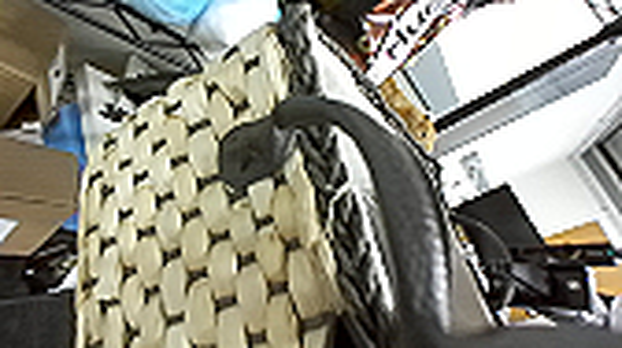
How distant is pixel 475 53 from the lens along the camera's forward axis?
3.458 feet

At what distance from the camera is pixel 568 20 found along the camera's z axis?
1.081m

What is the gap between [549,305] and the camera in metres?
0.362

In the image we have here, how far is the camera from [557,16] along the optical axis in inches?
41.12

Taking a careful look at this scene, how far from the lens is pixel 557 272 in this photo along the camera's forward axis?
1.209 feet

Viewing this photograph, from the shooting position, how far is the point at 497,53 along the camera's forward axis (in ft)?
3.613

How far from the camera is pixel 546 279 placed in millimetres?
367

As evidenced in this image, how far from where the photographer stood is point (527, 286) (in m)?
0.365
